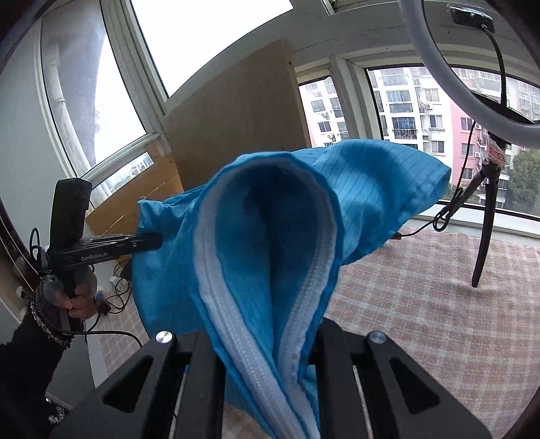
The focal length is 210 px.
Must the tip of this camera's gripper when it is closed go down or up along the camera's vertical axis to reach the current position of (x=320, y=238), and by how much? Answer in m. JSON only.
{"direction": "up", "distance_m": 0.032}

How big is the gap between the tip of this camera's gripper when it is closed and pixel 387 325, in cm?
22.9

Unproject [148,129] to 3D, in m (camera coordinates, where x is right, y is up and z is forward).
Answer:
(-0.542, 0.422, 0.737)

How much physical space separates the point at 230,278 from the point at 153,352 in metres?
0.04

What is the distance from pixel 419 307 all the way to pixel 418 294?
0.02 meters

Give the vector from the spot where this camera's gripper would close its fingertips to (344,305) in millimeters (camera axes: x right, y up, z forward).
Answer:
(117, -91, 171)

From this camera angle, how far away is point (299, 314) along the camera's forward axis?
0.07 metres

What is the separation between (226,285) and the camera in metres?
0.07

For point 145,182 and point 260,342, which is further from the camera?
point 145,182

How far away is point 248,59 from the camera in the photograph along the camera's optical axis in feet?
1.01

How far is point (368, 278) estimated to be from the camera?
1.056ft

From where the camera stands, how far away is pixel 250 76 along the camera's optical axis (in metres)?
0.33

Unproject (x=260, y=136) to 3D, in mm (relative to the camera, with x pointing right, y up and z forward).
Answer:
(-21, 184, 406)

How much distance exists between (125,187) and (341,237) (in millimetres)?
820

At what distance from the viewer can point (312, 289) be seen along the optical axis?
0.07 m

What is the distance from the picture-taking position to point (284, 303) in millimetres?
72

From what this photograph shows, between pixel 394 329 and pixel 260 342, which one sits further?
pixel 394 329

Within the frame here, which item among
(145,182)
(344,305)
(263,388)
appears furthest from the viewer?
(145,182)

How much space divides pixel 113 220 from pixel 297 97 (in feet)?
2.40

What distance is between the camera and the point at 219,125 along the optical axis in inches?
18.42

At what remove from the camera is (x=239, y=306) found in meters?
0.07

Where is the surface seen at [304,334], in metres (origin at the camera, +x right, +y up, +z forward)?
(0.012, -0.038, 0.065)

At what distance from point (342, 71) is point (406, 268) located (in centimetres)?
36.4

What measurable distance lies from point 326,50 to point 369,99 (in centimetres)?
11.9

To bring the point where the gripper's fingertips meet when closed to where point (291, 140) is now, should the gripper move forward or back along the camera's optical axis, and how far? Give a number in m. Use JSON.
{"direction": "forward", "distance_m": 0.232}

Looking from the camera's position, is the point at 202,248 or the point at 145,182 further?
the point at 145,182

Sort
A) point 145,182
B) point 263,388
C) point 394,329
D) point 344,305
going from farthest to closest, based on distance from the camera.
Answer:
point 145,182 > point 344,305 > point 394,329 > point 263,388
